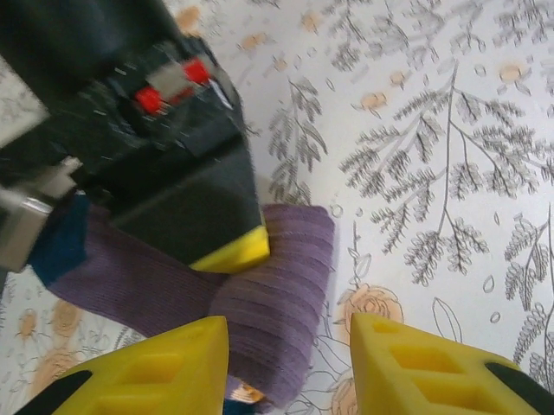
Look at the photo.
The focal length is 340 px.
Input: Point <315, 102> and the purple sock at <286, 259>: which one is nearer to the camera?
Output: The purple sock at <286, 259>.
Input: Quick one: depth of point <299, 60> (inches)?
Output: 9.0 in.
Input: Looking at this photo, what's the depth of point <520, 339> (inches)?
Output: 5.1 in.
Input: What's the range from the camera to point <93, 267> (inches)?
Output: 8.1 in.
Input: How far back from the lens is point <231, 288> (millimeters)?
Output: 149 mm.
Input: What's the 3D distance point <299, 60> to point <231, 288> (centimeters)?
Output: 16.1 cm.
